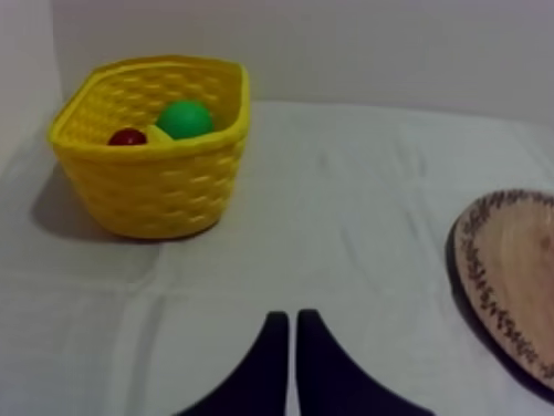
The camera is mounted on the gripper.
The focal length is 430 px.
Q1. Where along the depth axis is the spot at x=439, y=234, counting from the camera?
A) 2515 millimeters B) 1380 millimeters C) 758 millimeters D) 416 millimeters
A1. D

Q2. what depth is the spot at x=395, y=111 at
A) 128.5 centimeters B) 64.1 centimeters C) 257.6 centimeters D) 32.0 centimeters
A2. B

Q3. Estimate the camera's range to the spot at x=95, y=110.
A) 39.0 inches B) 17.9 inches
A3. B

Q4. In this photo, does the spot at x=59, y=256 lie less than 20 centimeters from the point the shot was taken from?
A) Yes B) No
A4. B

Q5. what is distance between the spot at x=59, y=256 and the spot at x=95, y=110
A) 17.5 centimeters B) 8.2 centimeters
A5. A

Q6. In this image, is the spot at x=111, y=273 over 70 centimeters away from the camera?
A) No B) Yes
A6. A

